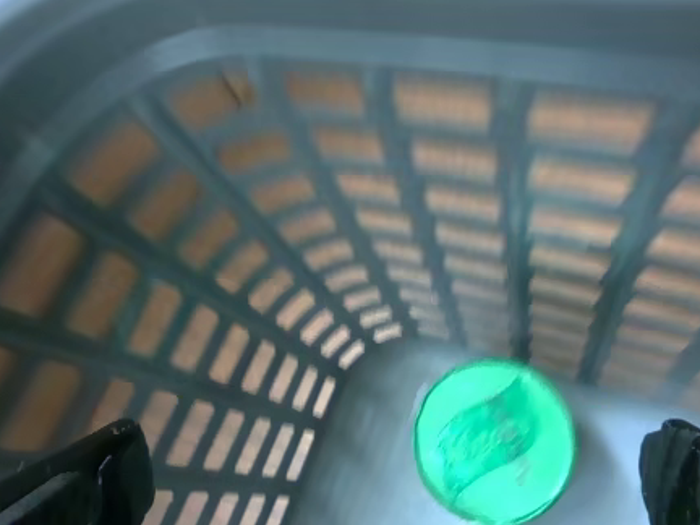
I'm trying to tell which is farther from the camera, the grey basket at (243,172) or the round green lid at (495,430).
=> The round green lid.
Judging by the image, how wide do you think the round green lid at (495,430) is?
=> ~0.064 m.
